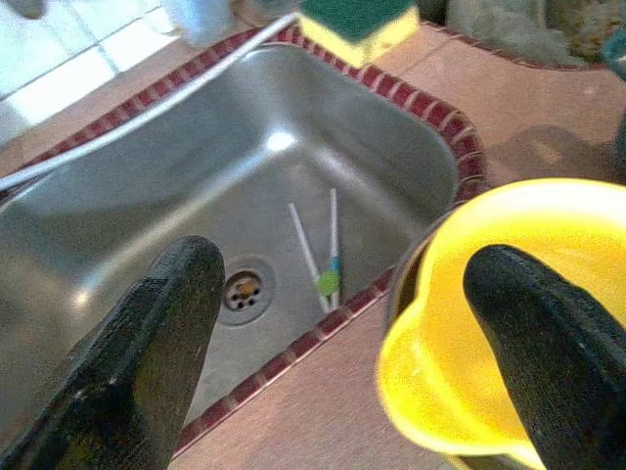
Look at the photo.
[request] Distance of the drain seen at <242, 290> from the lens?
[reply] 44.5 centimetres
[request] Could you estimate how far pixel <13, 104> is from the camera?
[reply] 41.8 centimetres
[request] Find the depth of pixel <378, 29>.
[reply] 32.8 centimetres
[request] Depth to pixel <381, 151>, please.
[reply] 38.2 centimetres
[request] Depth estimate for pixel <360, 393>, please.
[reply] 19.6 centimetres
